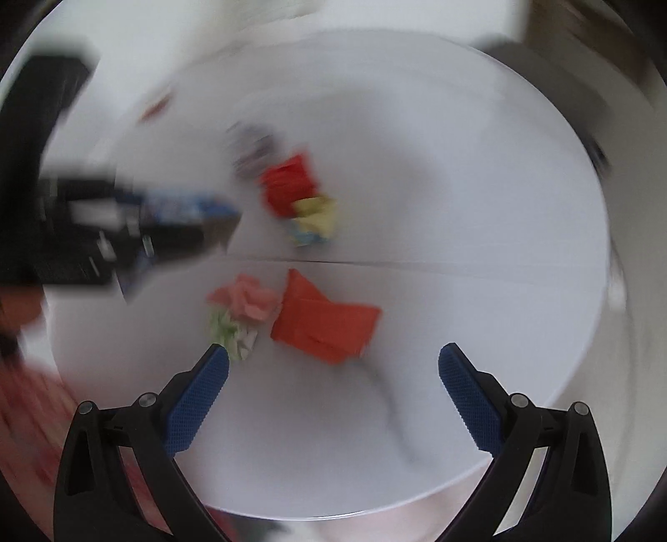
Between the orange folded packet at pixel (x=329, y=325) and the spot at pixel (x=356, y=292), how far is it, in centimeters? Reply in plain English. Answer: From the spot at pixel (x=356, y=292) to the orange folded packet at pixel (x=329, y=325) it is 4.3 centimetres.
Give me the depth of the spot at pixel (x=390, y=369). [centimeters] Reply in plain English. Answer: The z-distance from the camera to the spot at pixel (x=390, y=369) is 17.3 centimetres.
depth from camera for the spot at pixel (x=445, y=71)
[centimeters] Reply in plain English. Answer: The spot at pixel (x=445, y=71) has a depth from the camera of 33.3 centimetres.
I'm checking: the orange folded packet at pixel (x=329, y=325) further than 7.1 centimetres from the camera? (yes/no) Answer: yes
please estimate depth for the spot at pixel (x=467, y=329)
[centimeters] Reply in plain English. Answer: The spot at pixel (x=467, y=329) appears at a camera distance of 17.7 centimetres.
